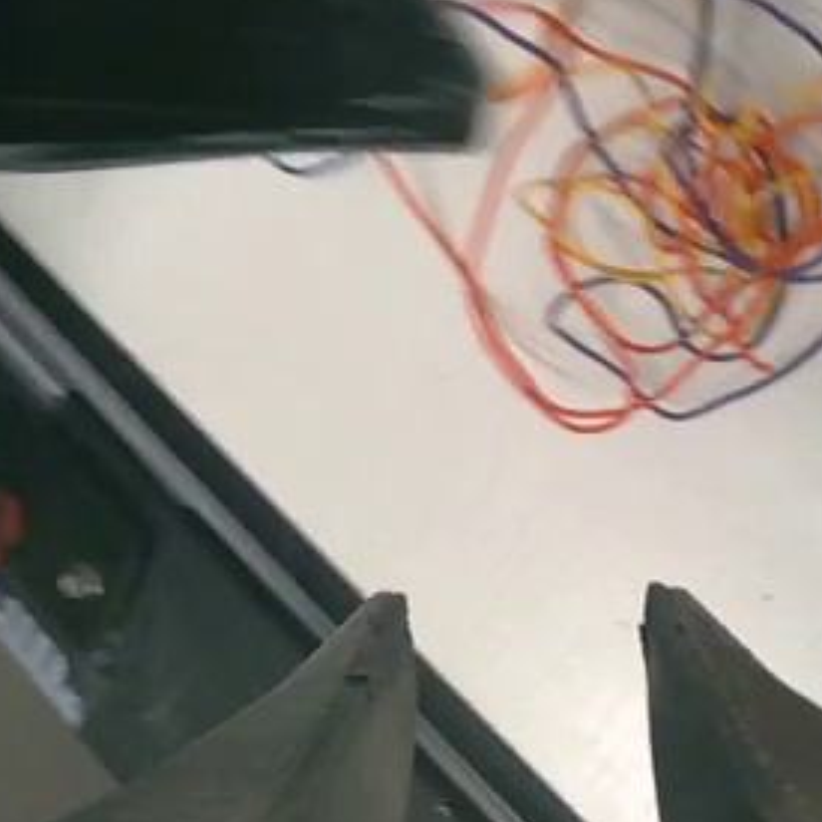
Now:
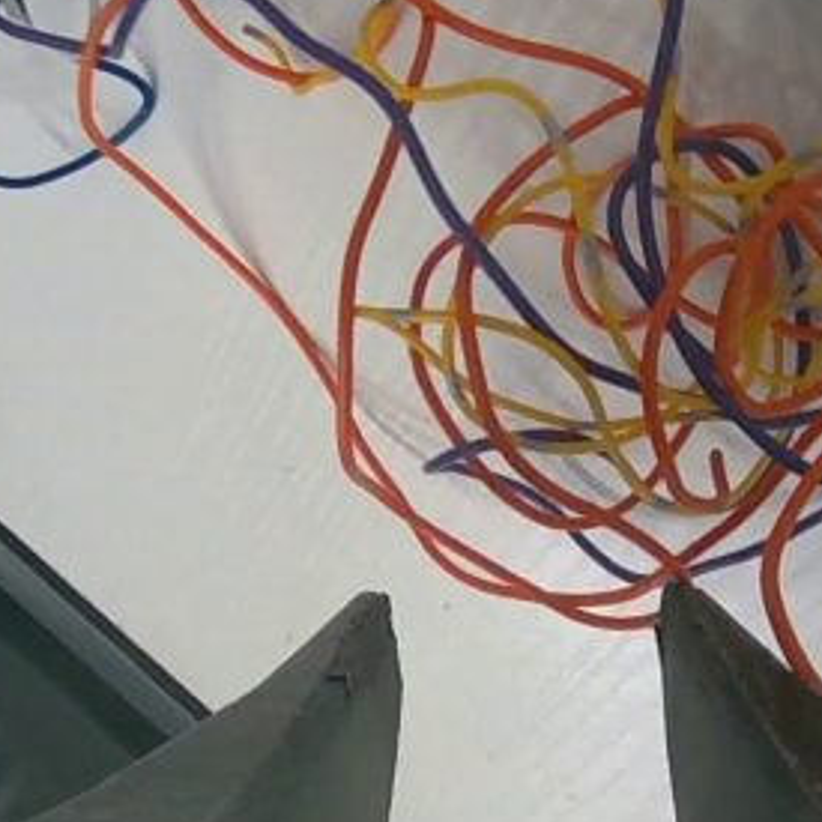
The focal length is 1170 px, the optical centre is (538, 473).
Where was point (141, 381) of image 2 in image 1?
[350, 316]
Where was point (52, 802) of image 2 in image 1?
[214, 688]
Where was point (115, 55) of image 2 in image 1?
hidden
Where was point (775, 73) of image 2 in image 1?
[765, 83]
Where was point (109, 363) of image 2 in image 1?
[329, 306]
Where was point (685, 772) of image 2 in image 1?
on the gripper
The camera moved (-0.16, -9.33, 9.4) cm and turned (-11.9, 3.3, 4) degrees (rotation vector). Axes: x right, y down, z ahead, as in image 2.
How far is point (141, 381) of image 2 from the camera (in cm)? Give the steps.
In image 1: (350, 316)
Lens distortion: small
With the camera's turn undone = (350, 316) rotated by (11.9, -3.3, -4) degrees = (248, 72)
Shift in y = 72 − 381 = -309 px
Pixels from centre = 72 − 473 = -401 px
Depth = (focal length × move down − pixels from centre × move ahead) / shift = (1170 × (-9.33) − (-401) × 9.4) / (-309) = (-10916.1 − (-3769.4)) / (-309) = -7146.7 / (-309) = 23.1 cm
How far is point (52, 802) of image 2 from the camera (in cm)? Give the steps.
In image 1: (214, 688)
Lens distortion: small
With the camera's turn undone = (214, 688) rotated by (11.9, -3.3, -4) degrees = (154, 469)
Shift in y = 469 − 802 = -333 px
Pixels from centre = 469 − 473 = -4 px
Depth = (focal length × move down − pixels from centre × move ahead) / shift = (1170 × (-9.33) − (-4) × 9.4) / (-333) = (-10916.1 − (-37.6)) / (-333) = -10878.5 / (-333) = 32.7 cm
